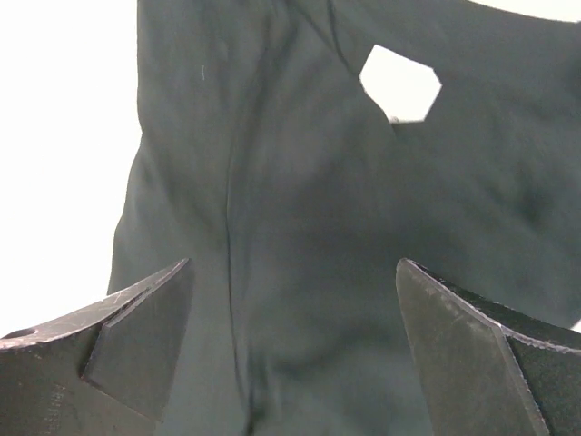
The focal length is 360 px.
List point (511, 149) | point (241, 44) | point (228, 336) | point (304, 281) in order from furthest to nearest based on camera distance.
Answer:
point (228, 336) → point (304, 281) → point (241, 44) → point (511, 149)

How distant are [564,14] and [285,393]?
245 millimetres

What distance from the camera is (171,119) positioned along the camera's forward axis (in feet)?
0.668

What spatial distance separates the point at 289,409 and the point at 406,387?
8.0 centimetres

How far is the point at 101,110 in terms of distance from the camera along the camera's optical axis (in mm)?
214

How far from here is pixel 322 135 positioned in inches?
7.21

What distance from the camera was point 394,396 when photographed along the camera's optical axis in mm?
212

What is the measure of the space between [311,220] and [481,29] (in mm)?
118

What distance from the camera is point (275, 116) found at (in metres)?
0.187

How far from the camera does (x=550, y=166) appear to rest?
15.9 cm

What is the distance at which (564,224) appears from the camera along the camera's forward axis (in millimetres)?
164

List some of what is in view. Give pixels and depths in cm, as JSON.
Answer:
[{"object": "cloth", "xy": [300, 182], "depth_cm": 19.3}]

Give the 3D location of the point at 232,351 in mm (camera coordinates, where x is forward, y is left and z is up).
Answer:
(236, 43, -85)

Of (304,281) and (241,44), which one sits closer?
(241,44)

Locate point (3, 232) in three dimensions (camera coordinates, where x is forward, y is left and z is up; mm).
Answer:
(265, 222, -7)

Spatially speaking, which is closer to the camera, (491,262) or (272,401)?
(491,262)

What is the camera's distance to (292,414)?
23.6cm

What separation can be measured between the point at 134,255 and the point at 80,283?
0.192 ft
